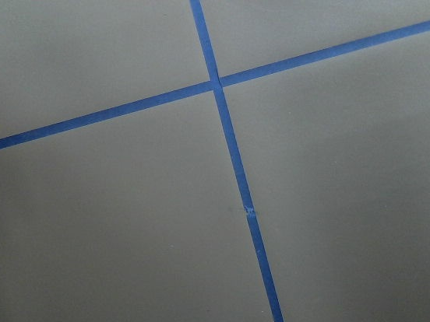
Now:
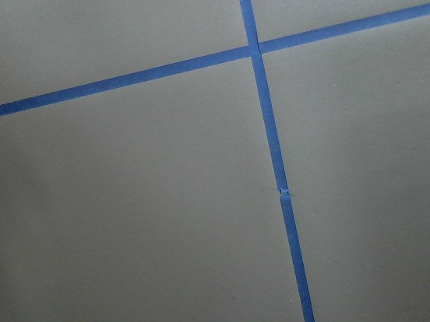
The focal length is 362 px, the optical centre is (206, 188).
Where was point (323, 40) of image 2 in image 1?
[277, 73]
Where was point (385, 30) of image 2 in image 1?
[332, 62]
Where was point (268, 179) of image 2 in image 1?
[235, 199]
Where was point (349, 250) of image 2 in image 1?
[313, 261]
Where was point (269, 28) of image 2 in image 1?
[227, 64]
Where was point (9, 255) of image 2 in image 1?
[0, 280]
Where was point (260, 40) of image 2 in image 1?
[220, 76]
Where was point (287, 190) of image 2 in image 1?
[252, 209]
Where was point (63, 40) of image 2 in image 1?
[43, 83]
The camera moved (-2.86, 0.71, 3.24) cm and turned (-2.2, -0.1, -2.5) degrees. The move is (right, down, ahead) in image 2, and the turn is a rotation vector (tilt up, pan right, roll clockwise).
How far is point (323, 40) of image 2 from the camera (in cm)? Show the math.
Same point in image 1: (277, 73)
Lens distortion: small
Without the rotation = (277, 73) rotated by (2.2, 0.1, 2.5) degrees = (284, 61)
Shift in x = 284 - 323 = -39 px
Pixels from centre = 284 - 206 = 78 px
Depth = (focal length * move right - pixels from centre * move ahead) / shift = (362 * (-2.86) - 78 * 3.24) / (-39) = (-1035.32 - 252.72) / (-39) = -1288.04 / (-39) = 33.0 cm
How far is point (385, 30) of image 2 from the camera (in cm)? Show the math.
Same point in image 1: (332, 62)
Lens distortion: small
Without the rotation = (332, 62) rotated by (2.2, 0.1, 2.5) degrees = (340, 52)
Shift in x = 340 - 385 = -45 px
Pixels from centre = 340 - 206 = 134 px
Depth = (focal length * move right - pixels from centre * move ahead) / shift = (362 * (-2.86) - 134 * 3.24) / (-45) = (-1035.32 - 434.16) / (-45) = -1469.48 / (-45) = 32.7 cm
